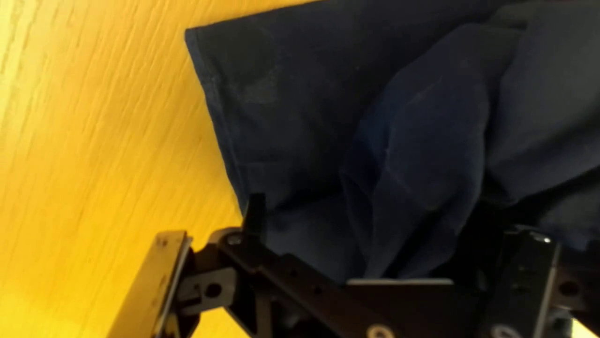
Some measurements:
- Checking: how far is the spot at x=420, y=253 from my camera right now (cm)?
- The depth is 13.3 centimeters.
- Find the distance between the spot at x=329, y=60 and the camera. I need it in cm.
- I'd say 15.9 centimeters.
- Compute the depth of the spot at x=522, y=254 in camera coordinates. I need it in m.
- I'd estimate 0.099 meters.
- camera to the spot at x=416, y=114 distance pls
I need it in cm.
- The spot at x=416, y=114 sits about 13.6 centimeters away.
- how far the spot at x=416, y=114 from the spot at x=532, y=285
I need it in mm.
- Straight line: 72 millimeters.
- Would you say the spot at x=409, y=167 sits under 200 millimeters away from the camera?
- yes
